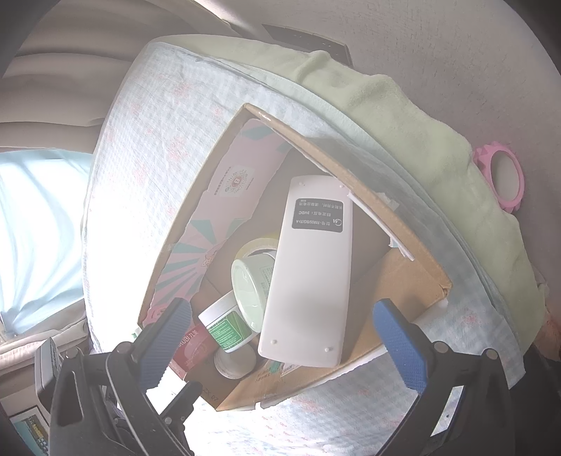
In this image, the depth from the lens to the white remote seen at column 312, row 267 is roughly 5.9 inches.
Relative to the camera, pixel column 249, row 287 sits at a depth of 7.0 inches.
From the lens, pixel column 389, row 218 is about 4.0 inches away.
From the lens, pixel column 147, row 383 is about 2.4 inches away.
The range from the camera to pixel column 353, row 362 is 4.8 inches.
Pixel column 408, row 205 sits 6.6 inches from the camera.
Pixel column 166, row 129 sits 11.1 inches from the camera.
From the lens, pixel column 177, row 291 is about 10.1 inches away.
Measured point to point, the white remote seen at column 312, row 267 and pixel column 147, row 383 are 4.9 inches apart.
